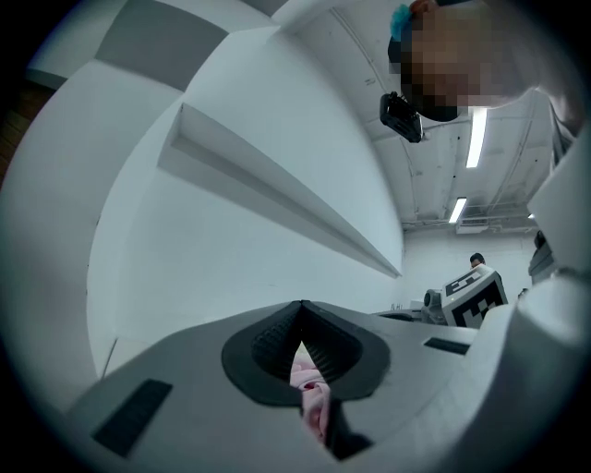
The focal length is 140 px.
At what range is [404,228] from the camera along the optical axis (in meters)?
3.91

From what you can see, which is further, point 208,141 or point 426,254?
point 426,254

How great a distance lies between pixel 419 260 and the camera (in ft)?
11.99

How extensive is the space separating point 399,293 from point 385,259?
332.2cm

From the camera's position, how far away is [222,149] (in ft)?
1.36

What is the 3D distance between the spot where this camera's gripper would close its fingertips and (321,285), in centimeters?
84.0

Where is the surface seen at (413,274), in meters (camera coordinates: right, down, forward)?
(3.842, 1.372, 3.752)

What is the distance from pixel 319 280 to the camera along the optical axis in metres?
0.86

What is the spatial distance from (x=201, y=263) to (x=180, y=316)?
199 millimetres

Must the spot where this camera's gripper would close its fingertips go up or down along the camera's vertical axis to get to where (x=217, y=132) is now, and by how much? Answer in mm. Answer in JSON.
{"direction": "up", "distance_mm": 370}

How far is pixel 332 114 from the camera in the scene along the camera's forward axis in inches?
32.79

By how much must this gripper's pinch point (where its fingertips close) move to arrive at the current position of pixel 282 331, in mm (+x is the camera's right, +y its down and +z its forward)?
(-18, 10, -30)

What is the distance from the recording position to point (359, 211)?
999mm

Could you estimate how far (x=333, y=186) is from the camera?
0.73 metres

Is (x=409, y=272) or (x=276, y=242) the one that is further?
(x=409, y=272)

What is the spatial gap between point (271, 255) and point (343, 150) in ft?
2.83

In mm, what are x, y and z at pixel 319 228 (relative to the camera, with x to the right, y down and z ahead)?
(144, -33, 889)

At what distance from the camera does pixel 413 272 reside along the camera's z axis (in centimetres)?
376.1

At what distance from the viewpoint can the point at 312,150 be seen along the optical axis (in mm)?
611

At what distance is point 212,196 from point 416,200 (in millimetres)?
3771

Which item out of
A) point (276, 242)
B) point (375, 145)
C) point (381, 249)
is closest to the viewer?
point (276, 242)

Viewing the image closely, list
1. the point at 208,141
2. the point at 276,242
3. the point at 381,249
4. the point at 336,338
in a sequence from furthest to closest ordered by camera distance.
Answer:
the point at 381,249 → the point at 276,242 → the point at 208,141 → the point at 336,338

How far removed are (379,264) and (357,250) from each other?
1049mm

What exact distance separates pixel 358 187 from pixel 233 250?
1001mm

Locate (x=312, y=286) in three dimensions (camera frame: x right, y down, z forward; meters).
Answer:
(0.091, 0.325, 0.816)

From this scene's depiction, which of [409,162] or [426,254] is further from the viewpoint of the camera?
[426,254]

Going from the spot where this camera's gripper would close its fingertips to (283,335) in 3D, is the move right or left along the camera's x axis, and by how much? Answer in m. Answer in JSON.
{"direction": "left", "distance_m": 0.018}
